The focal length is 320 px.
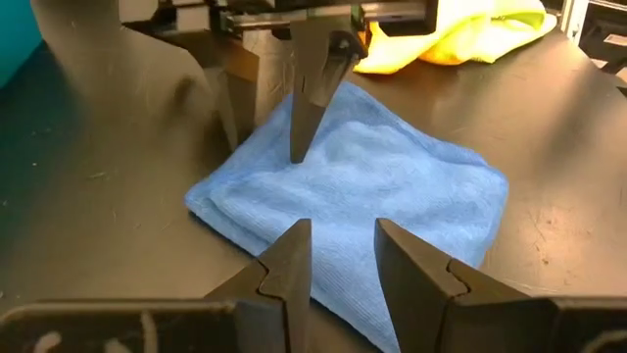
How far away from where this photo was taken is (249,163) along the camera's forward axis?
0.649 ft

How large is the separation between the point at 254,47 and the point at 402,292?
0.261 metres

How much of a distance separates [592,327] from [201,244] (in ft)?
0.526

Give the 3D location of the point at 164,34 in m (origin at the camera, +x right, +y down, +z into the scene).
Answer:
(-0.090, -0.086, 0.186)

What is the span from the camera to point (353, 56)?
0.630ft

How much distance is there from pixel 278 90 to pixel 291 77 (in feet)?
0.070

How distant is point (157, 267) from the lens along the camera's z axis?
0.155 meters

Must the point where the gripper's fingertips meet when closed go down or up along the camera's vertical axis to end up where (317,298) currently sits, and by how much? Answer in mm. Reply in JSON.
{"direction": "down", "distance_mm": 41}

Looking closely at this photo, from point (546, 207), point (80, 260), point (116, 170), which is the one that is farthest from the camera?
point (546, 207)

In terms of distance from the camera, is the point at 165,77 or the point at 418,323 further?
the point at 165,77

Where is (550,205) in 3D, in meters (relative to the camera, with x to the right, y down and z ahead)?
(0.172, 0.019, 0.230)

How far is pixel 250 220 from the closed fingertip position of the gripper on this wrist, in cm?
7.7

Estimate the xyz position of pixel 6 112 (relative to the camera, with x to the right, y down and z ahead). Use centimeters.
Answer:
(-19.0, -4.1, 19.3)

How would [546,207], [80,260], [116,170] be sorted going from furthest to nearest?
[546,207] → [116,170] → [80,260]

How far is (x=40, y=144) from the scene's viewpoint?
0.185m

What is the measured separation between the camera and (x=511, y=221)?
0.215m

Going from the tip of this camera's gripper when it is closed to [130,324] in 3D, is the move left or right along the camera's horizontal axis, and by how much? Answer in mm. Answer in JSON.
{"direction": "left", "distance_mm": 31}

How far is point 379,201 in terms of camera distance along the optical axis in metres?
0.197

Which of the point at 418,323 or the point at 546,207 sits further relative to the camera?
the point at 546,207

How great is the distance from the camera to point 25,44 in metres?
0.218

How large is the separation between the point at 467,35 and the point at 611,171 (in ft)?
0.563

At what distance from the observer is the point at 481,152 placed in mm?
251

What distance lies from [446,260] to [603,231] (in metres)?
0.231

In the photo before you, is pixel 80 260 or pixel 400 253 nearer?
pixel 400 253

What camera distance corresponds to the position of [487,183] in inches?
8.40

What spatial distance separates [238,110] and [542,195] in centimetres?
22.8

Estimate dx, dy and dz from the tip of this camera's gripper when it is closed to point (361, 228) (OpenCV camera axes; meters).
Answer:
(0.016, 0.009, 0.073)
